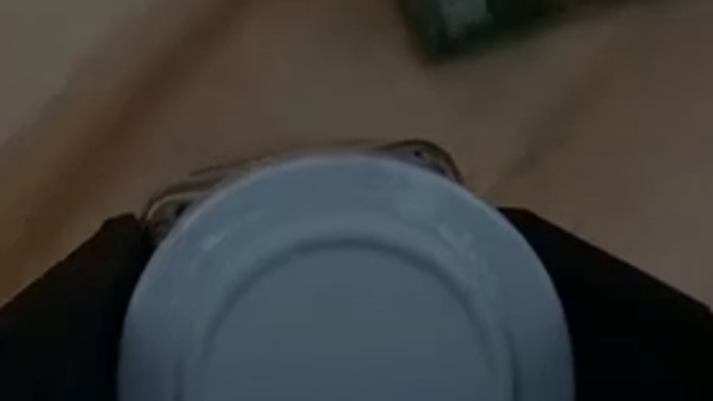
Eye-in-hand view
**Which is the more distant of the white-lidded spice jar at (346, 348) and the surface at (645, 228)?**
surface at (645, 228)

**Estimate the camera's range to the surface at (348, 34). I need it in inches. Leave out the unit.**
8.2

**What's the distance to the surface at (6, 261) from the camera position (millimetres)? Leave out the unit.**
193

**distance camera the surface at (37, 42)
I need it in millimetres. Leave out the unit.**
191

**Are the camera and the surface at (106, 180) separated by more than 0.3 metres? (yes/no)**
no

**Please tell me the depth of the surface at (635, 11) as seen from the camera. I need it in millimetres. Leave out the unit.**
224

